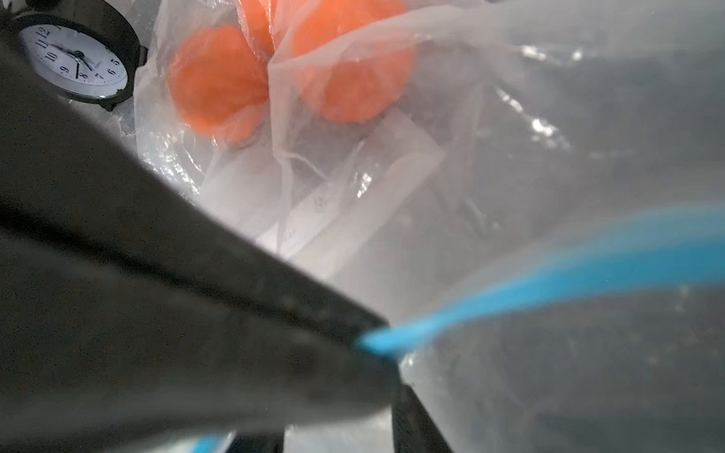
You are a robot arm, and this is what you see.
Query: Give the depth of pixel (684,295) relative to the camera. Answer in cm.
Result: 12.3 cm
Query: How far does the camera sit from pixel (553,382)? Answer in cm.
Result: 13.3 cm
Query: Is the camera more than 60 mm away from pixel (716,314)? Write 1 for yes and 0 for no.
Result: 1
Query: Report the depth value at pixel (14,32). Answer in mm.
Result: 259 mm
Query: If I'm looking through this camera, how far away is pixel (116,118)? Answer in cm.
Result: 33.9 cm
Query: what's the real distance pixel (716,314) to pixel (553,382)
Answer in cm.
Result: 5.8 cm
